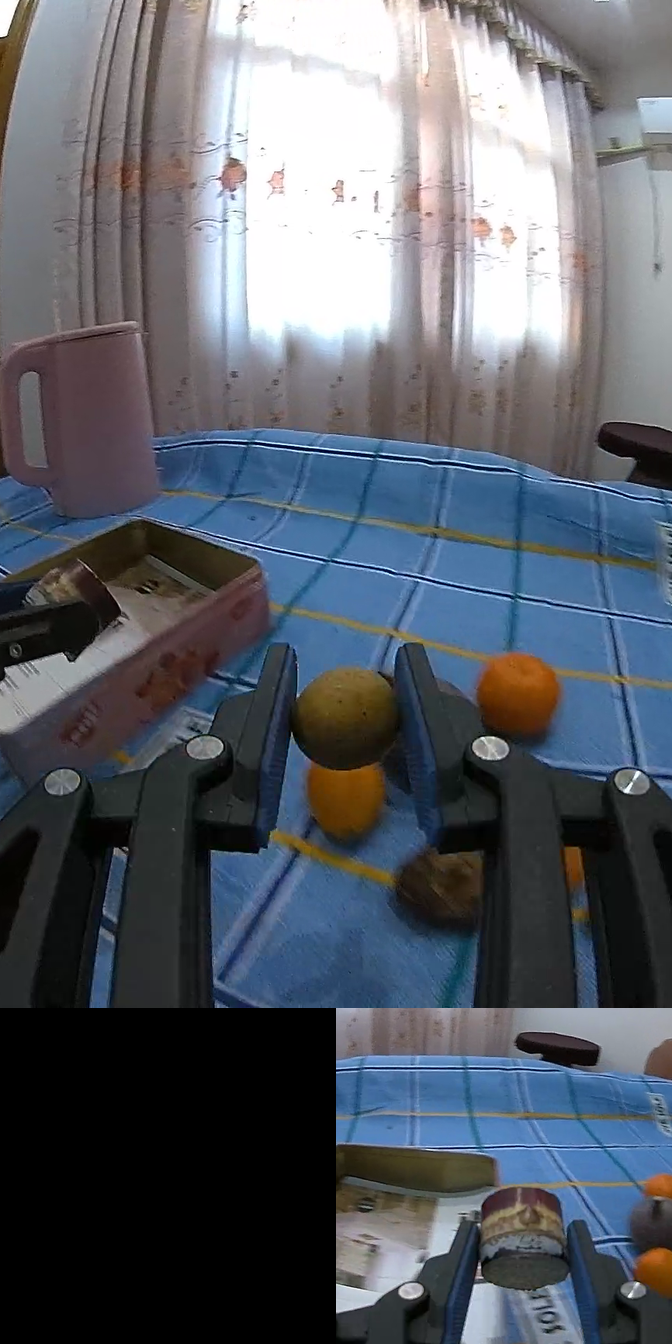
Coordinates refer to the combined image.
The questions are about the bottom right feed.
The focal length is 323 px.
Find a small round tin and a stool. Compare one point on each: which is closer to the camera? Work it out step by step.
Small round tin: pixel (522, 1246), depth ≈ 10.3 cm
Stool: pixel (558, 1047), depth ≈ 205.2 cm
Comparison: 10.3 < 205.2
Closer to the camera: small round tin
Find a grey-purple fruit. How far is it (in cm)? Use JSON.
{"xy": [658, 1223], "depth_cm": 22.7}
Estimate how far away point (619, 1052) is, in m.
2.461
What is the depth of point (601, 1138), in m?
0.425
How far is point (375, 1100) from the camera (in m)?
0.406
